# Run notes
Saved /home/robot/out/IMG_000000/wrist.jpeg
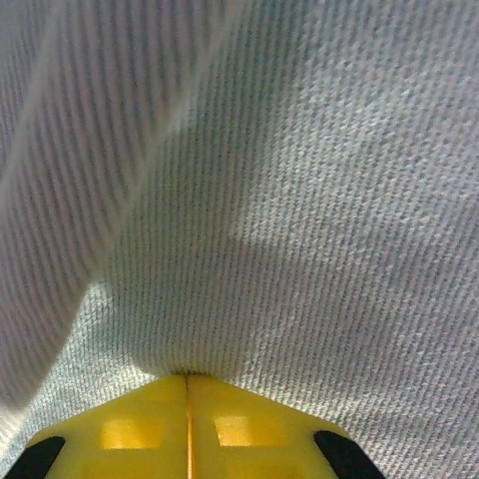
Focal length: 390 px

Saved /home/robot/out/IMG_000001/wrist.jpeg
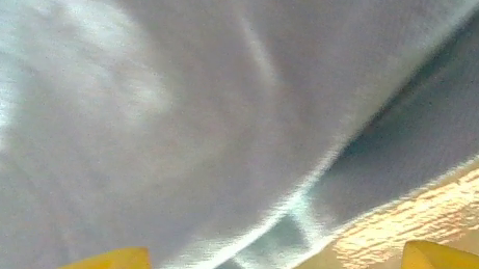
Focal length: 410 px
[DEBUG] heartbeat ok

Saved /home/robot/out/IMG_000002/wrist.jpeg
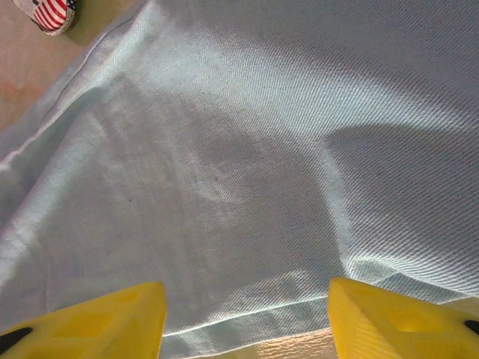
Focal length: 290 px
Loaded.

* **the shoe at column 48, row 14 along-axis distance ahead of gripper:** 20 cm
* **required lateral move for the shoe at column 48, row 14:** left
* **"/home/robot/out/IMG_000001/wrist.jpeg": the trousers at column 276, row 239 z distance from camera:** 15 cm
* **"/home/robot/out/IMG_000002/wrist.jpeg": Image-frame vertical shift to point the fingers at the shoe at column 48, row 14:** up
